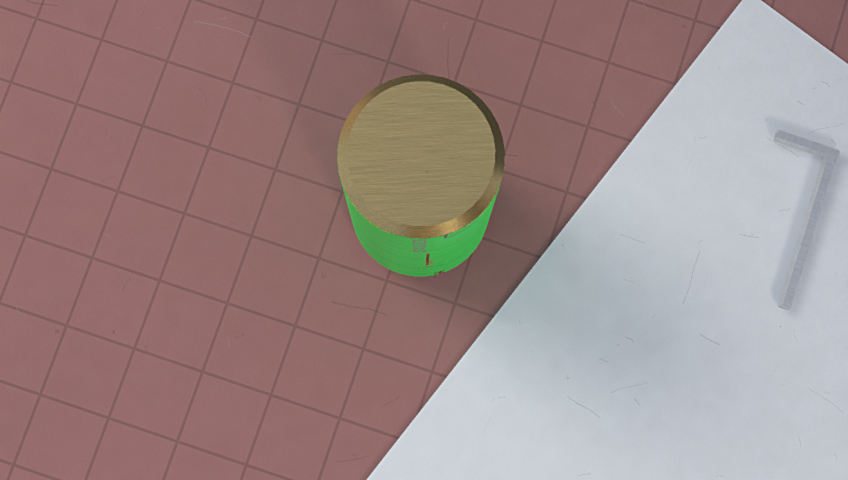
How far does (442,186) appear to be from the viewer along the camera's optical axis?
0.499m

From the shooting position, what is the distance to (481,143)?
50.2 cm

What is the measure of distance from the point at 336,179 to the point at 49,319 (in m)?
0.152

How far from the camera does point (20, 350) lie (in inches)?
23.99

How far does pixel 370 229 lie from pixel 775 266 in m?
0.213

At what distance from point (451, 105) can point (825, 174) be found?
216 millimetres

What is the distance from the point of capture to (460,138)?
1.647ft

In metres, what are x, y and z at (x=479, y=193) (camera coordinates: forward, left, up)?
(0.499, -0.022, 0.018)

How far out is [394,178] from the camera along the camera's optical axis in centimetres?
49.9

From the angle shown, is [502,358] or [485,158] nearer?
[485,158]

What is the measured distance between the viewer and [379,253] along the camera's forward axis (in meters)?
0.576

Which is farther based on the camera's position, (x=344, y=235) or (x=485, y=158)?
(x=344, y=235)

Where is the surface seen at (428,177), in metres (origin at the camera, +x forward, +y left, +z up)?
(0.500, -0.002, 0.024)

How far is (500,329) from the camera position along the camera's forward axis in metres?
0.611

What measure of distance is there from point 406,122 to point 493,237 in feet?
0.431

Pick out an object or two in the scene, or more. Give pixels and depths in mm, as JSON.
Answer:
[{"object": "can", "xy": [420, 172], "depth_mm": 500}]

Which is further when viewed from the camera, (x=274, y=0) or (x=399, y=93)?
(x=274, y=0)

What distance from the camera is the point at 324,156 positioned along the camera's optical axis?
0.625m
